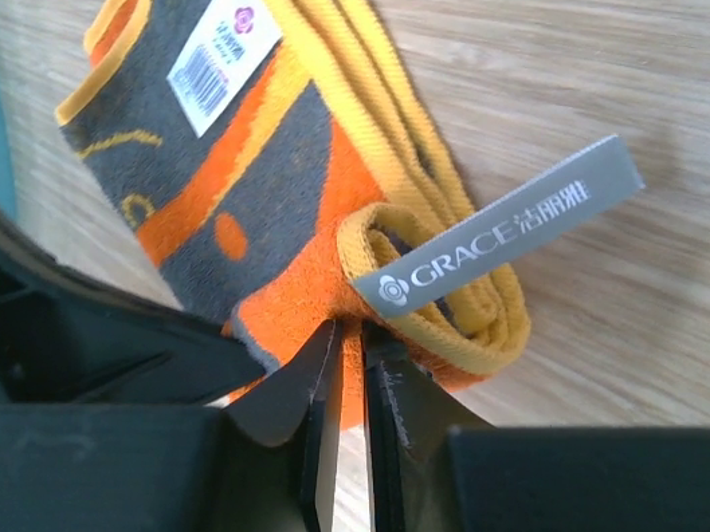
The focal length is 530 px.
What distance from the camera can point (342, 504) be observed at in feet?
0.69

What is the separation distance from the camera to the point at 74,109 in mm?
231

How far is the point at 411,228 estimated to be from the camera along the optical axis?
0.475 ft

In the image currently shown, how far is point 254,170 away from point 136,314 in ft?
0.21

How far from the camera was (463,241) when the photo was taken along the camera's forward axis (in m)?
0.11

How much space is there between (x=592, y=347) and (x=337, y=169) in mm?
88

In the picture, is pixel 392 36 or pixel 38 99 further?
pixel 38 99

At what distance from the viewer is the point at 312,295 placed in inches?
6.07

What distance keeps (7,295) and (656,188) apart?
17.7 cm

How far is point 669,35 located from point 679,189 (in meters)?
0.03

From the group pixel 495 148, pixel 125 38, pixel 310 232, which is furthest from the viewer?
pixel 125 38

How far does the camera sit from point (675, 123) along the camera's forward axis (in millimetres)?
115

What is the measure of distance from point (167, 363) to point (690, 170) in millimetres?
165

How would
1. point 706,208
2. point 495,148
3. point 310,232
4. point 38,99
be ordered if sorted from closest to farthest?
1. point 706,208
2. point 495,148
3. point 310,232
4. point 38,99

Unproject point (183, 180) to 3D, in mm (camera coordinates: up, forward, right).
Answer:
(35, 214, -70)

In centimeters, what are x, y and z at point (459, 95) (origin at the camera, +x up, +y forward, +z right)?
(4.7, 14.6, 2.9)

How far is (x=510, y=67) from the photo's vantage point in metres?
0.14

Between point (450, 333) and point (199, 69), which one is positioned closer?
point (450, 333)

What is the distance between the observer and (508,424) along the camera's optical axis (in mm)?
155

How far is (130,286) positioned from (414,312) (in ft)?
0.70

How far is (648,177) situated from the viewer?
0.12 meters

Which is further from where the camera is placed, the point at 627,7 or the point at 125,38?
the point at 125,38

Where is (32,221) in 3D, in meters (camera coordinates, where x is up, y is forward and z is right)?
(0.031, 0.362, -0.222)
